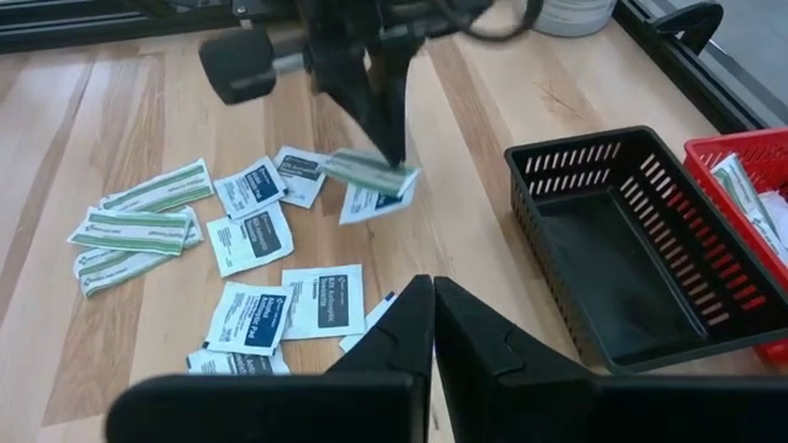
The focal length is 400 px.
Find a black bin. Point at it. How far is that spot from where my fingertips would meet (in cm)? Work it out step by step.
Where the fingertips would meet: pixel (433, 290), depth ≈ 10.9 cm
Black bin: pixel (669, 297), depth ≈ 26.9 cm
Forward = object depth - fingertip depth = 26.9 - 10.9 = 16.0 cm
Right of the fingertips ≈ 17.6 cm
Down from the fingertips ≈ 3.2 cm
Total distance = sqrt(forward^2 + right^2 + down^2) = sqrt(16.0^2 + 17.6^2 + 3.2^2) = 24.0 cm
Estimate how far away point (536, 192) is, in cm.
30.7
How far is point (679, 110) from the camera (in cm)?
37.3
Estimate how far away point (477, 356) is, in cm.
6.7
